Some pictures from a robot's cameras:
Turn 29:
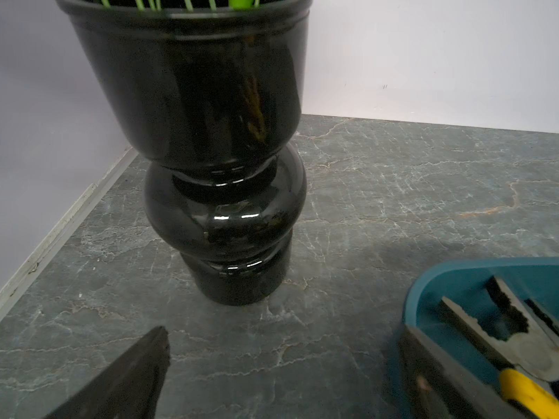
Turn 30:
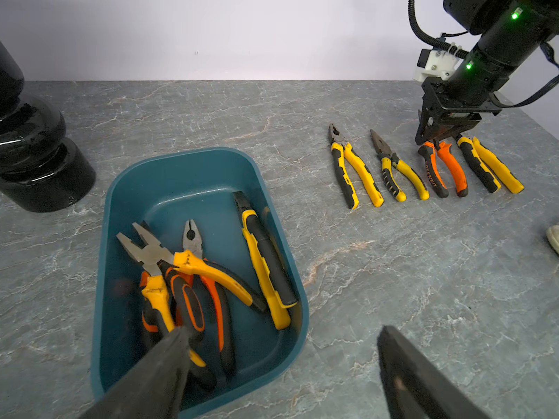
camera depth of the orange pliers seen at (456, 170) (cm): 38.8
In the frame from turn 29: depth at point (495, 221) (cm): 25.7
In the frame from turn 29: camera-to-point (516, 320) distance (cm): 14.0
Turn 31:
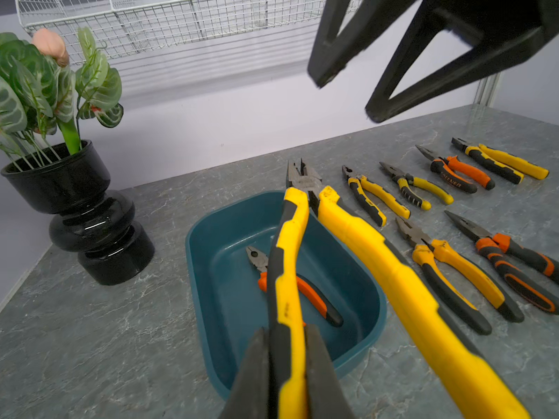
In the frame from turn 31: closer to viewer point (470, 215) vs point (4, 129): point (4, 129)
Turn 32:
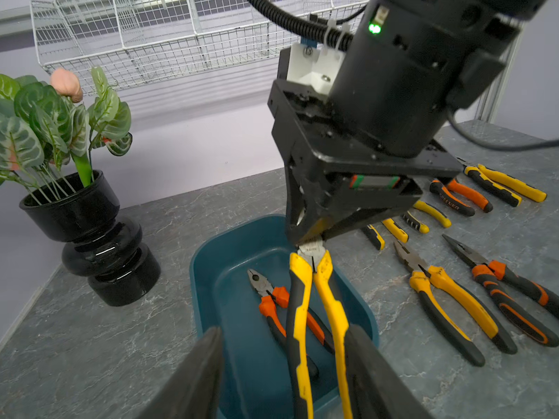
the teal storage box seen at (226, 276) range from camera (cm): 38.0
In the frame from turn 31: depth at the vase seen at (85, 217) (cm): 30.8
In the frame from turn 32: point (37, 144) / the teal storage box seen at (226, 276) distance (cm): 28.6
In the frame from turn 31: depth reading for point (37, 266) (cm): 41.8
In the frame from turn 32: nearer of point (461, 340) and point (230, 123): point (461, 340)
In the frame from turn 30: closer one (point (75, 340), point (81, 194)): point (75, 340)
